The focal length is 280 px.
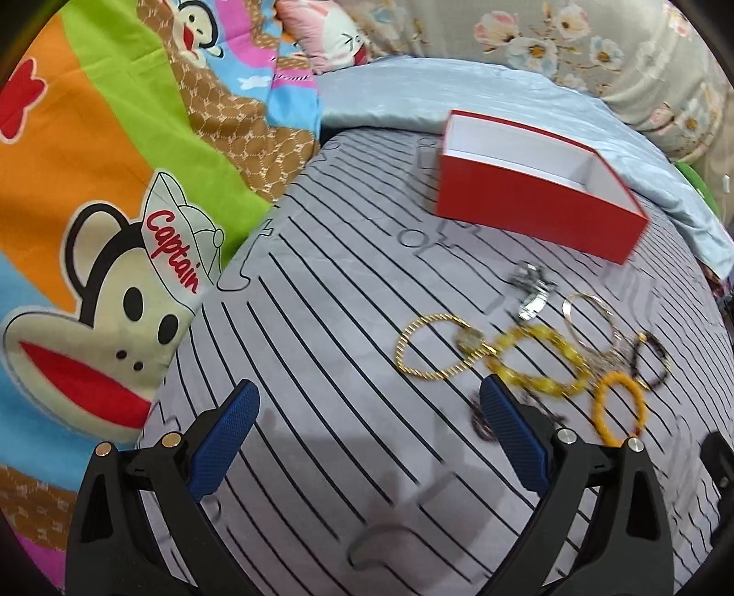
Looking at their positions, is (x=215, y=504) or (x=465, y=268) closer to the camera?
(x=215, y=504)

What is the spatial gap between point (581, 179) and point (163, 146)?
0.52m

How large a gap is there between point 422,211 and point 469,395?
0.593 ft

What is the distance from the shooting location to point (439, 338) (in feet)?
0.61

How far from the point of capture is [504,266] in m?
0.22

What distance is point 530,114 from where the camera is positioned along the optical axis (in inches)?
16.48

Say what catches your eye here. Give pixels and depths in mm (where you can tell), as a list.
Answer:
- gold chain bracelet (436, 349)
- yellow stone bracelet (537, 362)
- empty red box (537, 216): 219 mm
- colourful cartoon blanket (92, 206)
- orange bead bracelet (620, 408)

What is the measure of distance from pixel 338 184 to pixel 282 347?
0.20 m

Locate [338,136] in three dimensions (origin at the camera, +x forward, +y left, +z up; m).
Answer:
(0.401, 0.047, 0.260)

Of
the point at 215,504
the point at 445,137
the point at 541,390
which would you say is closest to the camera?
the point at 215,504

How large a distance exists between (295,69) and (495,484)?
0.76 meters

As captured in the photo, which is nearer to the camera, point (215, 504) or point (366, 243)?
point (215, 504)

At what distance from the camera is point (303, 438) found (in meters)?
0.15

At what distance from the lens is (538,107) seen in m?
0.48

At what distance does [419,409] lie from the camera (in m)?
0.16

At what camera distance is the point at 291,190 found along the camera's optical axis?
0.987ft

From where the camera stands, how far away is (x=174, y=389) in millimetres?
163

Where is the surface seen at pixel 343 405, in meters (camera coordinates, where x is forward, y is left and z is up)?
(0.161, 0.014, -0.065)
